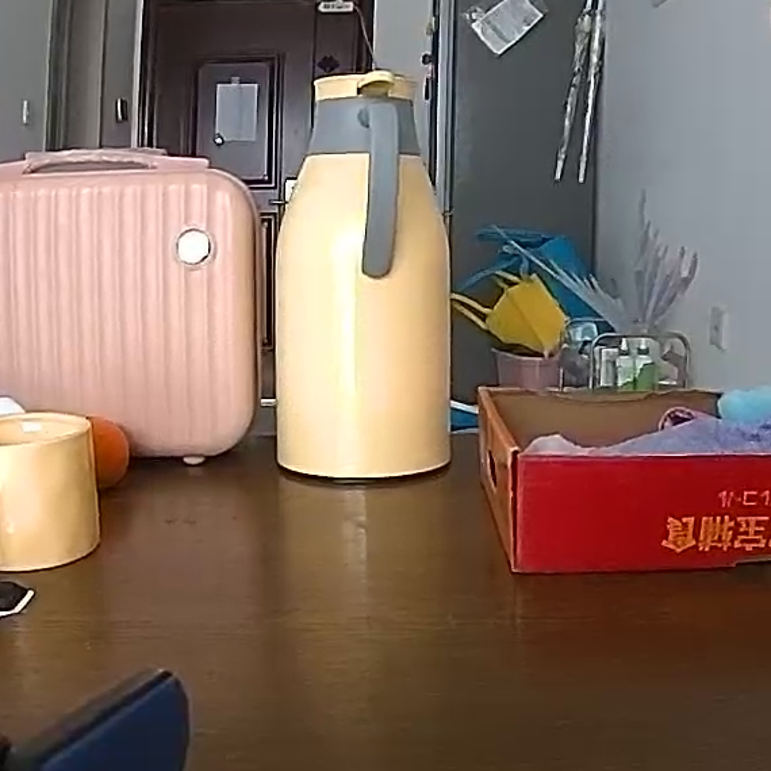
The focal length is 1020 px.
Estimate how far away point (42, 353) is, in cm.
73.9
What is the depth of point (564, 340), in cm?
279.5
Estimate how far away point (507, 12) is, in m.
3.23
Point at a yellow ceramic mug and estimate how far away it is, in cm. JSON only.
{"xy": [20, 491], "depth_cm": 53.1}
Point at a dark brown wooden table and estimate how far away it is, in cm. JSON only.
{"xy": [520, 645], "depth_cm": 47.8}
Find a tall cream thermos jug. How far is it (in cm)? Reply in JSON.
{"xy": [365, 315], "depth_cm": 74.5}
